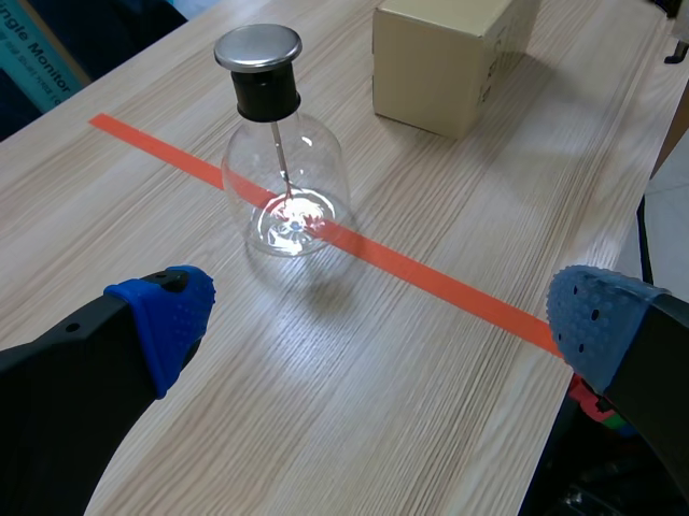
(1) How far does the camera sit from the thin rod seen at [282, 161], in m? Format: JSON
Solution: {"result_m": 0.277}
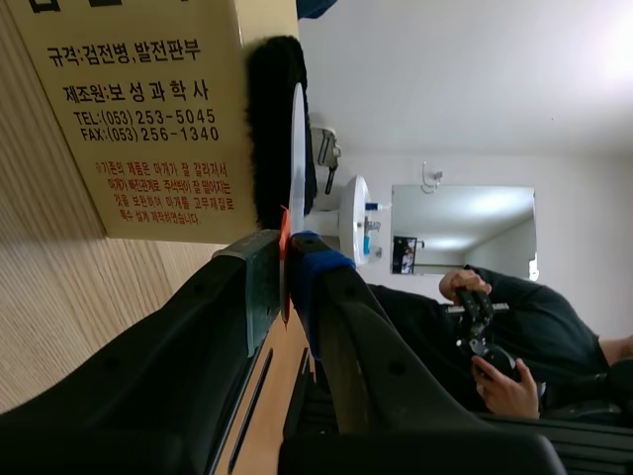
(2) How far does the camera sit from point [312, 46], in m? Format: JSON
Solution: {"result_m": 1.567}
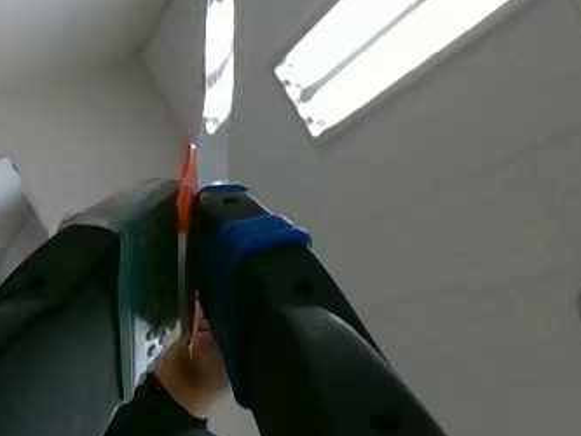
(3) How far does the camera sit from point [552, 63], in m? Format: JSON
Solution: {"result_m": 1.425}
